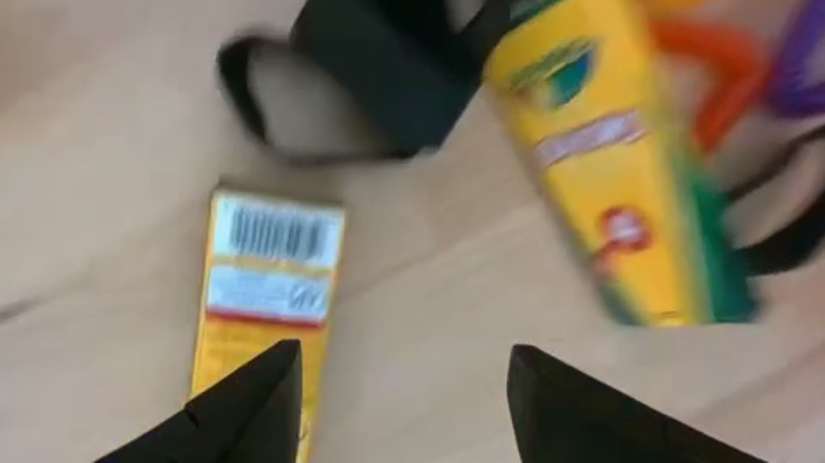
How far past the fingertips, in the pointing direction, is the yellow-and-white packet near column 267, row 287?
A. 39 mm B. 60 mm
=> B
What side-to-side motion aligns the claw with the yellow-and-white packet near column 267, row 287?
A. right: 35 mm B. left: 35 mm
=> B
